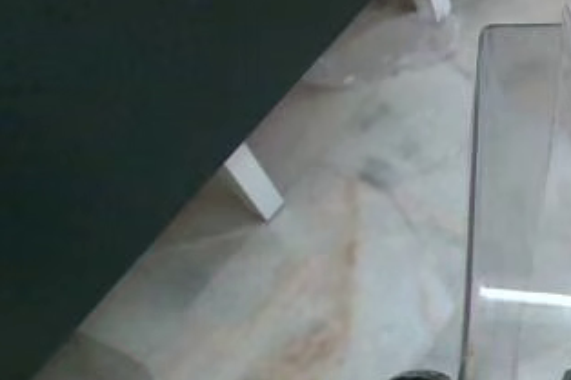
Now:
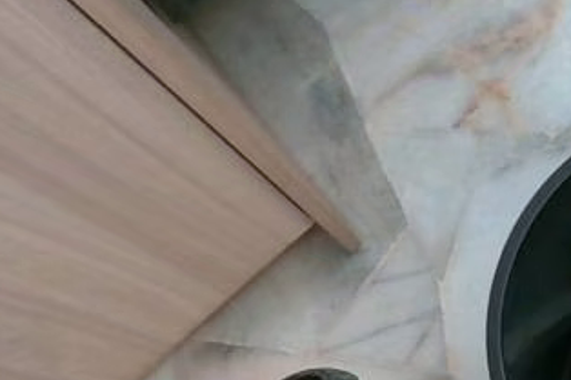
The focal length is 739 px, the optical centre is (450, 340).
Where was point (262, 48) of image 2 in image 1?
out of view
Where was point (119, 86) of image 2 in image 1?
out of view
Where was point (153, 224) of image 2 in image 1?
out of view
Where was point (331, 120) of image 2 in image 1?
out of view
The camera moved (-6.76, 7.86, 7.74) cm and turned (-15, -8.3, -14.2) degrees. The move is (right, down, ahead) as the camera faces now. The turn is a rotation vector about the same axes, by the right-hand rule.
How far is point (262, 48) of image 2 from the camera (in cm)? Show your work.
Same point in image 1: out of view, so can't triangulate
Depth by eye ~ 87.2 cm
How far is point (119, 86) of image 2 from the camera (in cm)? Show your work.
Same point in image 1: out of view, so can't triangulate
Depth by eye ~ 44.4 cm
